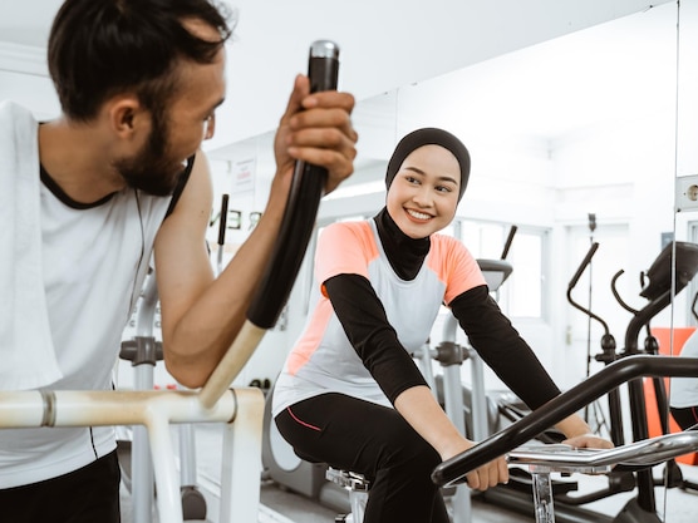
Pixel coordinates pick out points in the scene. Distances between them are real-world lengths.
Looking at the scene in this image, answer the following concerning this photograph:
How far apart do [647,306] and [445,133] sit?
121 cm

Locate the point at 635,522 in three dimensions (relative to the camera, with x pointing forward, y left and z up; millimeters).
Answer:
(2656, -1066, -970)

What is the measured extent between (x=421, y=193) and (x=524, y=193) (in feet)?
4.72

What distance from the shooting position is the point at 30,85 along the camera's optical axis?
634cm

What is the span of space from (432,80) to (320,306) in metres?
1.85

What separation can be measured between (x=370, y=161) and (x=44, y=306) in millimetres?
3034

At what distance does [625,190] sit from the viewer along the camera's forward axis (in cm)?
283

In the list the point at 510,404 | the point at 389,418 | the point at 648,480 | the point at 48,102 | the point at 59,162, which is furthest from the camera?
the point at 48,102

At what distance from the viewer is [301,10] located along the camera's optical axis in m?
3.96

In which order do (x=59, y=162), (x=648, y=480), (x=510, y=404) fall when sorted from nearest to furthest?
1. (x=59, y=162)
2. (x=648, y=480)
3. (x=510, y=404)

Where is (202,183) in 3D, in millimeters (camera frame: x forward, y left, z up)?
(1137, 229, 122)

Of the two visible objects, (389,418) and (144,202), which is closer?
(144,202)

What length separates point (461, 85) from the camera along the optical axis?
3331 millimetres

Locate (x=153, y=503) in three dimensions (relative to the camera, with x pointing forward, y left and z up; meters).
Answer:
(3.82, 1.03, -1.27)

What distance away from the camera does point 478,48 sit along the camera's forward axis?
316 centimetres

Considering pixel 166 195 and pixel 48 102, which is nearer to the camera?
pixel 166 195

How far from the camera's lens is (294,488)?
4.36 m

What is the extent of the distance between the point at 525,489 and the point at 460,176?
95.2 inches

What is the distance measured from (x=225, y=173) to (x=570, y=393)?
200 inches

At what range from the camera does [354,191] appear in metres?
3.99

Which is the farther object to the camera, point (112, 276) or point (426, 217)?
point (426, 217)

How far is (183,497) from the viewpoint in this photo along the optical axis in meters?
3.97

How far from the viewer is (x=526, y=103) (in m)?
3.47
